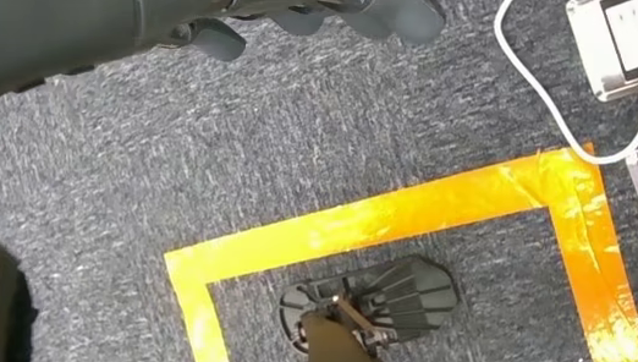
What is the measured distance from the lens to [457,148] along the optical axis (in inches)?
26.24

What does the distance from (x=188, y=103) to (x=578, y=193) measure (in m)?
0.55

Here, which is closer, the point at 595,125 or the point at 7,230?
the point at 595,125

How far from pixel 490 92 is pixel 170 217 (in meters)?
0.51

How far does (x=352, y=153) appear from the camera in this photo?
71.6 centimetres

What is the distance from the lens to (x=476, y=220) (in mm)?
667

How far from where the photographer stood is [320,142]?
0.73 meters

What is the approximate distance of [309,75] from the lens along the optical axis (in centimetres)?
72.8

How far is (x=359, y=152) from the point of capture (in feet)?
2.34

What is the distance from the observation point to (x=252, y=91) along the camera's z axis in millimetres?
761

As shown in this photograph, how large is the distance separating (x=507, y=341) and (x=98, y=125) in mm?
701

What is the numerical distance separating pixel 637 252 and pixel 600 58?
225 millimetres

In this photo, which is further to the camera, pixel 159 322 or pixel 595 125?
pixel 159 322

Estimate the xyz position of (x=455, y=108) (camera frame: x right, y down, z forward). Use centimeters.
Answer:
(17.1, -9.1, 66.3)

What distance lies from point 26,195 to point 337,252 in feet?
1.95

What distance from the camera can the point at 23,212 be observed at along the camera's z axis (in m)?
0.94

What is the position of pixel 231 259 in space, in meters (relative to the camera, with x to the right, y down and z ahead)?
(-0.133, 0.120, 0.800)

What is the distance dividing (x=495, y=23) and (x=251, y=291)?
0.50 metres

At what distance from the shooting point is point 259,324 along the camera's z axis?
2.615 ft

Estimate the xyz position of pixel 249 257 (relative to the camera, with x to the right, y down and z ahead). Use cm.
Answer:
(-10.4, 11.4, 78.9)
